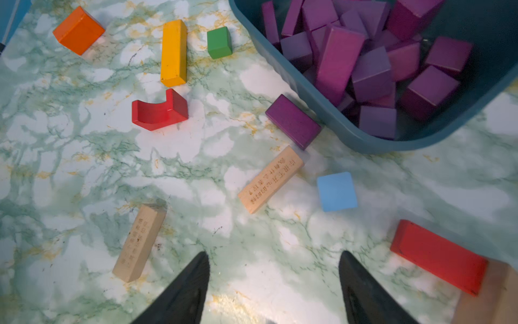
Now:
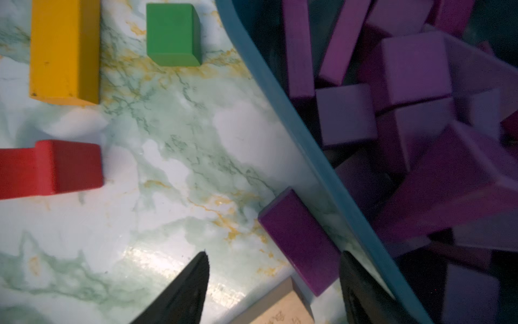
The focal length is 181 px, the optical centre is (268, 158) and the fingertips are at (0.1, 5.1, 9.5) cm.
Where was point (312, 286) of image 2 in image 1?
[300, 142]
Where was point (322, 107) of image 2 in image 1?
[284, 45]
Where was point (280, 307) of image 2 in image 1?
[282, 155]
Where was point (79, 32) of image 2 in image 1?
[180, 50]
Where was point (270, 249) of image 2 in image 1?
[275, 135]
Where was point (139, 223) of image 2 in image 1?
[205, 134]
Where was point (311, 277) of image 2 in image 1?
[299, 136]
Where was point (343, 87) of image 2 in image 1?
[293, 35]
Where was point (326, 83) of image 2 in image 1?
[285, 36]
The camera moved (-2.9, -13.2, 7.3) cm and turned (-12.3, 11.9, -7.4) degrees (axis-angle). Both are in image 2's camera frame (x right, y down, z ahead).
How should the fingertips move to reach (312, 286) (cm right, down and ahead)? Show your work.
Match in image 1: (300, 142)
Lens distortion: small
Without the rotation = (300, 142) rotated by (12.3, -11.9, 7.4) degrees = (267, 104)
Disparity in y = 104 - 286 = -182 px
Pixels from centre = 104 - 158 = -54 px
Depth = (focal length * move down - pixels from centre * move ahead) / disparity = (181 * (-13.2) - (-54) * 7.3) / (-182) = (-2389.2 - (-394.2)) / (-182) = -1995 / (-182) = 11.0 cm
Right of the camera ~ 2.6 cm
Down from the camera ~ 7.3 cm
Offset = (right, down, depth) - fingertips = (2.6, 7.3, 11.0) - (0.1, 5.1, 9.5) = (2.5, 2.2, 1.5) cm
Between the fingers? no
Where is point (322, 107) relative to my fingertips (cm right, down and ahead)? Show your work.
Match in image 1: (284, 45)
Lens distortion: small, but non-square pixels can throw off triangulation
Depth ~ 10.2 cm
Right of the camera ~ 3.0 cm
Down from the camera ~ -2.7 cm
Offset = (right, down, depth) - fingertips = (3.0, -2.7, 10.2) - (0.1, 5.1, 9.5) = (2.9, -7.8, 0.7) cm
Between the fingers? no
